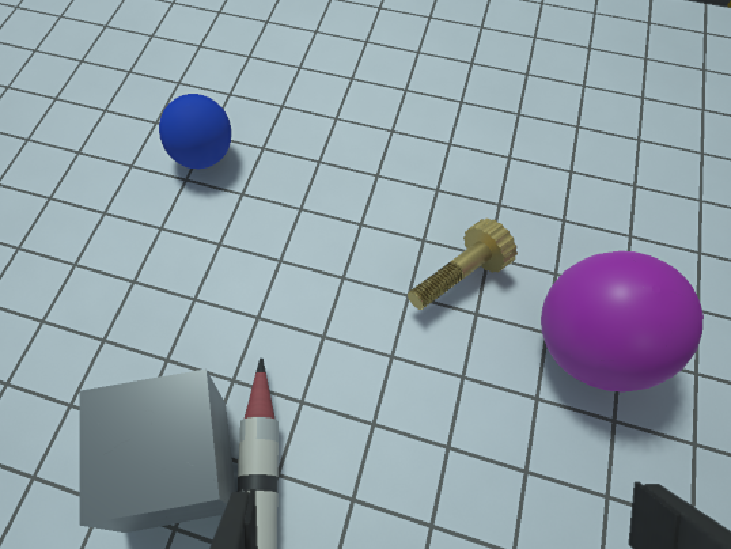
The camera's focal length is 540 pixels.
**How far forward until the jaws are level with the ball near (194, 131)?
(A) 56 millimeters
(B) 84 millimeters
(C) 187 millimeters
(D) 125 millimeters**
(C) 187 millimeters

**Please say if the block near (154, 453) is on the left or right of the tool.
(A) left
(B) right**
(A) left

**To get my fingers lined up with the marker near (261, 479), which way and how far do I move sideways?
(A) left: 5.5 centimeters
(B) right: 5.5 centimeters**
(A) left: 5.5 centimeters

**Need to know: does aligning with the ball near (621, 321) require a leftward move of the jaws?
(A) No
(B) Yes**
(A) No

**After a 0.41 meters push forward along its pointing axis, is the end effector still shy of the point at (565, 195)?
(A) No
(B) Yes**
(A) No

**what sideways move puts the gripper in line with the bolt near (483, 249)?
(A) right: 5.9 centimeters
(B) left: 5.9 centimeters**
(A) right: 5.9 centimeters

